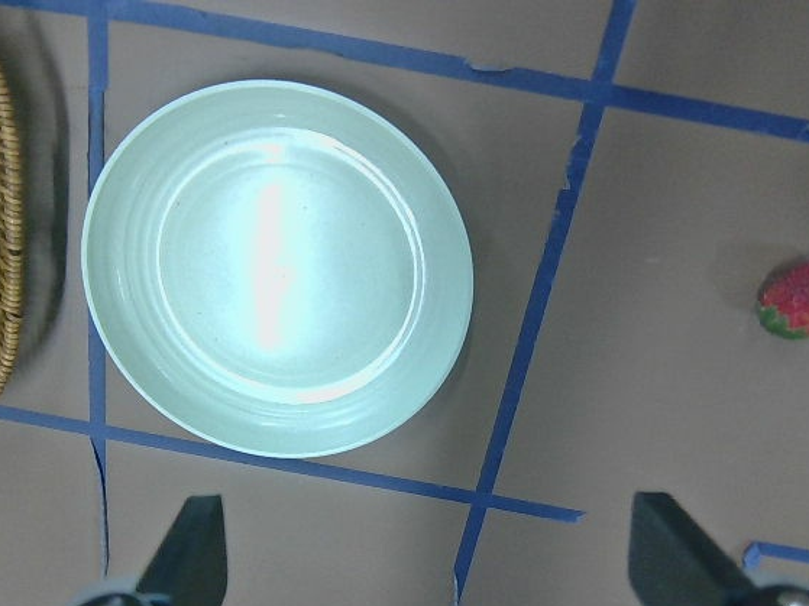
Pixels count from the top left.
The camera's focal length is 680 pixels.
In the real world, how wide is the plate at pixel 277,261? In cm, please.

approximately 20 cm

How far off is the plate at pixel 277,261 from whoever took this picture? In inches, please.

approximately 14 in

